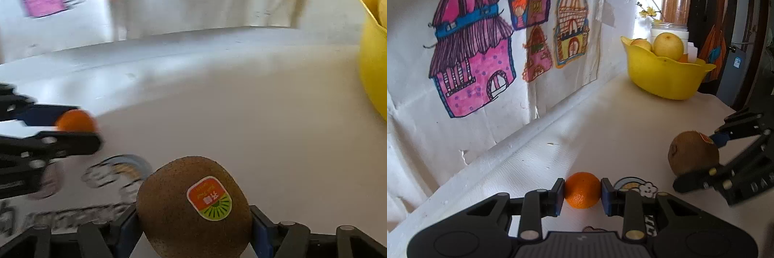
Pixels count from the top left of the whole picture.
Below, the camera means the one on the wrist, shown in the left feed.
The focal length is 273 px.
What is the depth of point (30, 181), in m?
0.13
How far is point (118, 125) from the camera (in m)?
0.23
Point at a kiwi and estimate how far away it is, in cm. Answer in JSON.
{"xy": [193, 213], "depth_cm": 11.0}
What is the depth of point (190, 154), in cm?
21.0
